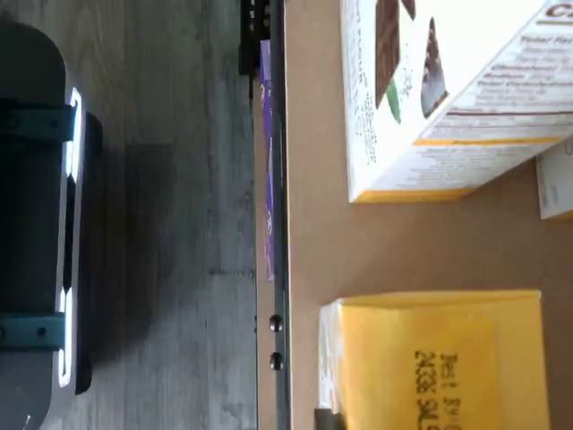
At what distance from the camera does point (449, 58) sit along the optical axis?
12.9cm

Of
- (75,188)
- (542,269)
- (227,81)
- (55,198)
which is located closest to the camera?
(542,269)

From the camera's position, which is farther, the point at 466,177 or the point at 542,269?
the point at 542,269

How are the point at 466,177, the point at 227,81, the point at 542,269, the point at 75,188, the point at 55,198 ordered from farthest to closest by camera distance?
the point at 227,81
the point at 75,188
the point at 55,198
the point at 542,269
the point at 466,177

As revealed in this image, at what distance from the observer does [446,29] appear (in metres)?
0.130

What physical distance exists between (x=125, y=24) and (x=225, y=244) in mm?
475

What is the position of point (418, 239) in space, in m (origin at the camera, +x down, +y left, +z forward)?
(0.007, -0.060, 0.260)

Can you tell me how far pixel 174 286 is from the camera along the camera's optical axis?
98.2 cm

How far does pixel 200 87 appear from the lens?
41.49 inches

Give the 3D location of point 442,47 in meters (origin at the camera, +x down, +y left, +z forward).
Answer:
(-0.043, -0.036, 0.133)

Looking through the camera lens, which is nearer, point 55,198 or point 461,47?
point 461,47

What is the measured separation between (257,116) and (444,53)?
86.5cm

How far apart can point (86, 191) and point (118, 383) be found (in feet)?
1.193

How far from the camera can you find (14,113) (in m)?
0.630

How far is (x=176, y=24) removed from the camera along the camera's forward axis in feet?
3.516

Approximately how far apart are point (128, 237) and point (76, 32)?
16.36 inches

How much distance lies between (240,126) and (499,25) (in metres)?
0.965

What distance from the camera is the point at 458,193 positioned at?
24.4 cm

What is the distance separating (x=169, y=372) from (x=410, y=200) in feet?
2.616

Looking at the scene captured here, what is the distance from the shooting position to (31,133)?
62.8 centimetres

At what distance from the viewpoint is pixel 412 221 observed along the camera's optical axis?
10.29 inches

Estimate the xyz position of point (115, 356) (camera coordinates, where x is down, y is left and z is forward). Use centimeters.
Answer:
(23.0, 31.4, 95.1)
